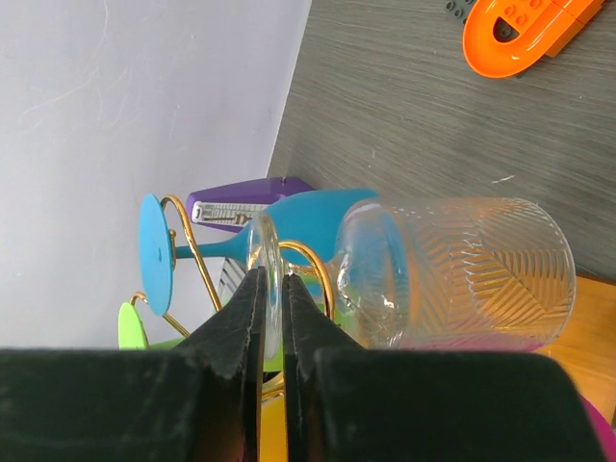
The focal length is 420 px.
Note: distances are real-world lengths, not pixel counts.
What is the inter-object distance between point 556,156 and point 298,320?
39.1 cm

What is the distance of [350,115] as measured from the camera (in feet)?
2.01

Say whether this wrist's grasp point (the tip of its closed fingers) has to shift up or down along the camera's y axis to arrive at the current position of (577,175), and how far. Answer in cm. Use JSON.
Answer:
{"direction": "up", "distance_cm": 6.7}

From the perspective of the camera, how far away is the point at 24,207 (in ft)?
2.15

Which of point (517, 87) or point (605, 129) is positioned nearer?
point (605, 129)

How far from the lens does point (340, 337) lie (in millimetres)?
86

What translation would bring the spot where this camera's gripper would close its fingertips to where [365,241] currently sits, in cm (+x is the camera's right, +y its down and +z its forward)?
(3.4, -1.3, 1.4)

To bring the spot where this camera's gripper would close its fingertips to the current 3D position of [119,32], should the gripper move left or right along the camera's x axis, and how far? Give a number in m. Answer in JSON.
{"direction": "left", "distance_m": 0.275}

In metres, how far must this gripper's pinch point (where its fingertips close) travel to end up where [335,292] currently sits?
0.03

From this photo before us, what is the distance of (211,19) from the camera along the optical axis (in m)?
0.68

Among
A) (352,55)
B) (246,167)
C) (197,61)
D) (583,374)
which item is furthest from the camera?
(246,167)

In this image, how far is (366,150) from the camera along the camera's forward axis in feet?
1.93

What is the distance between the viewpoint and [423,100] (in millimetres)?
513

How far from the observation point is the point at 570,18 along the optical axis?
0.36 m

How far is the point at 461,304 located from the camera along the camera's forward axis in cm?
16.1

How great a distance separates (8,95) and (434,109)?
589mm

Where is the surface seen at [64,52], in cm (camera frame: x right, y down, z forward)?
(-35.7, -26.3, 58.7)

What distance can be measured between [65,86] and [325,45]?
40.4 centimetres

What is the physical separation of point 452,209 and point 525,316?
0.166 feet

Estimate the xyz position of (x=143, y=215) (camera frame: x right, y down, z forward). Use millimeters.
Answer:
(-106, -10, 263)

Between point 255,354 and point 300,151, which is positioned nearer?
point 255,354

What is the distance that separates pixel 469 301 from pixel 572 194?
29.1 cm

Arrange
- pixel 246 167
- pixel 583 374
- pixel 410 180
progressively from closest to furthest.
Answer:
pixel 583 374 < pixel 410 180 < pixel 246 167

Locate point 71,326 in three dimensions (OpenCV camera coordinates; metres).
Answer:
(-0.476, 0.193, 0.805)

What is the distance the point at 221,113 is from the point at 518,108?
1.691 ft

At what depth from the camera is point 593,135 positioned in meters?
0.37

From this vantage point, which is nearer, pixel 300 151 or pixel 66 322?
pixel 300 151
